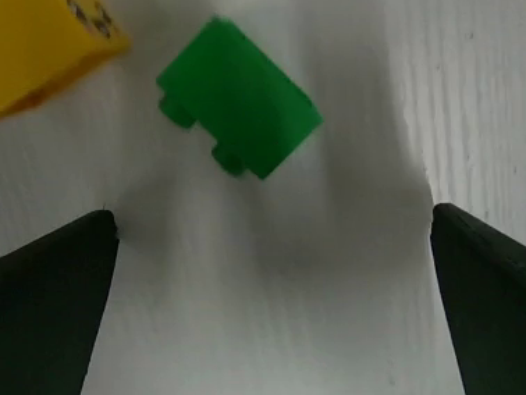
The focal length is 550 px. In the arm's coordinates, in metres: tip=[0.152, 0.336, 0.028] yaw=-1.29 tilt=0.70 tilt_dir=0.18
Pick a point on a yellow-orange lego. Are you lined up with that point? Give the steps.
Yellow-orange lego: at (3, 54)
Spot straight below the gripper: (272, 214)
Gap right in the picture ≈ -0.056 m
Gap up in the picture ≈ 0.044 m
Picture right, in the arm's axes = (cos(yaw), sin(yaw)) = (cos(-1.29), sin(-1.29)) = (0.277, -0.961)
Picture up, in the arm's axes = (-sin(yaw), cos(yaw)) = (0.961, 0.277)
Move = gap right * picture right + gap up * picture up = -0.056 * (0.277, -0.961) + 0.044 * (0.961, 0.277) = (0.027, 0.066) m
New position = tip + move = (0.152, 0.336) + (0.027, 0.066) = (0.179, 0.402) m
Length of the move = sqrt(0.027^2 + 0.066^2) = 0.071 m
Lined up (within 0.02 m)? 0.071 >= 0.02, so no
